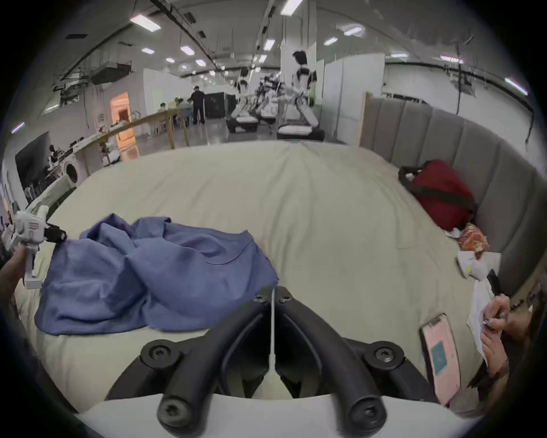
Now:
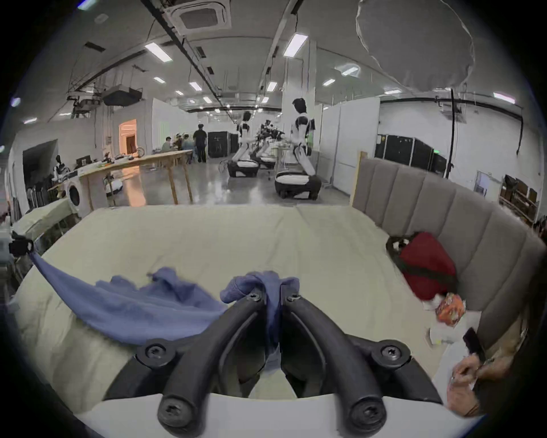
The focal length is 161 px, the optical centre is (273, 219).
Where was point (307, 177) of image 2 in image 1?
[310, 128]
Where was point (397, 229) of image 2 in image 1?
[408, 163]
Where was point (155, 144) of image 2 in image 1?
[149, 111]
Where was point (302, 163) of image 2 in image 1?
[305, 113]
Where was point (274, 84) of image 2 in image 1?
[272, 42]
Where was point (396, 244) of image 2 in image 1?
[408, 174]
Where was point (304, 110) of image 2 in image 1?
[305, 62]
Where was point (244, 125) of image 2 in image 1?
[242, 81]
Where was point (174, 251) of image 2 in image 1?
[172, 180]
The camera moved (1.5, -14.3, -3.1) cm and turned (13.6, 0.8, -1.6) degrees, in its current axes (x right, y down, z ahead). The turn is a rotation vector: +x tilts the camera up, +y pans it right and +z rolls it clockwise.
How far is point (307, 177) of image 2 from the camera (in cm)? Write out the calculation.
In image 1: (310, 128)
Lens distortion: too large to triangulate
Depth ~ 228.5 cm
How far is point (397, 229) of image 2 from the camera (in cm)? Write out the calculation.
In image 1: (408, 163)
Lens distortion: too large to triangulate
Depth ~ 58.4 cm
